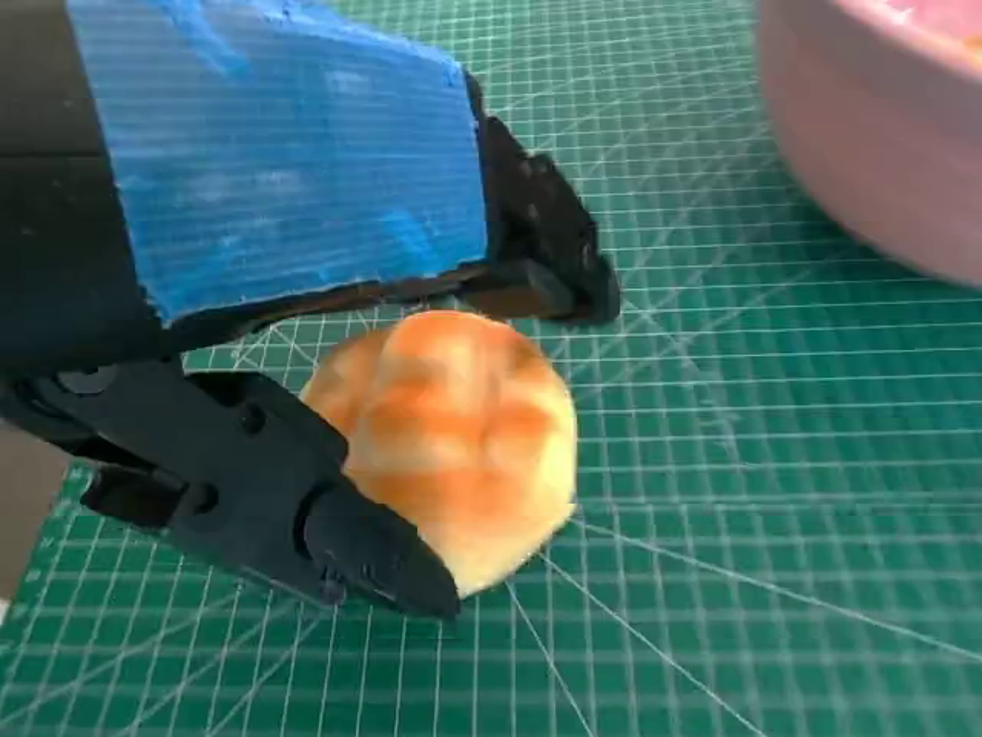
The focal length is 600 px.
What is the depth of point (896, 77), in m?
0.134
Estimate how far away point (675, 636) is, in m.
0.152
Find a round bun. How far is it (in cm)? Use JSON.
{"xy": [447, 444], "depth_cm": 13.4}
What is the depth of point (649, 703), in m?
0.145
